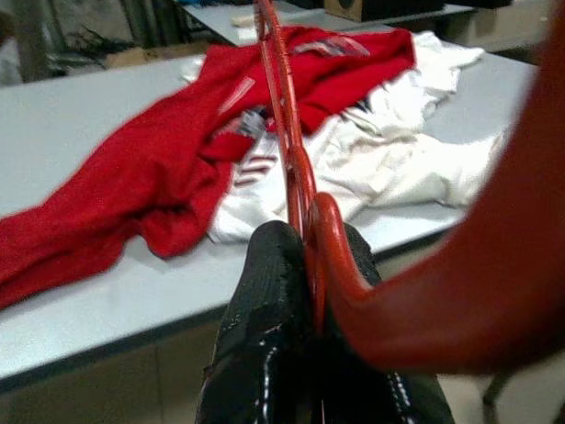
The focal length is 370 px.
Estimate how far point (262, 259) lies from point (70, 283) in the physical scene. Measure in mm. About 260 mm.
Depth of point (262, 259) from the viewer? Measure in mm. About 73 mm.
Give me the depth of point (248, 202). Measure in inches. About 12.2 in.
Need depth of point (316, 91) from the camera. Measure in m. About 0.403 m.
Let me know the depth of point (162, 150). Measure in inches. About 13.0 in.
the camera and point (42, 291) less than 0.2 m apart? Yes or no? No.
